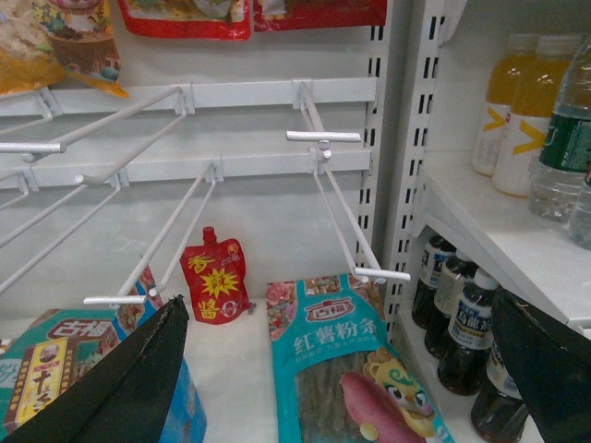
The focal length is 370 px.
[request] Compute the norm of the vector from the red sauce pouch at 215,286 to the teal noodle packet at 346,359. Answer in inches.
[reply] Around 9.3 in.
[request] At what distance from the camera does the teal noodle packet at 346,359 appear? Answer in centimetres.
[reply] 49.4 cm or so.
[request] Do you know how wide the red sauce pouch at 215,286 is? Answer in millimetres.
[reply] Around 93 mm, I'd say.
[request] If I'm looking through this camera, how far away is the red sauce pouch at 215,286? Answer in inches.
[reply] Maybe 23.3 in.
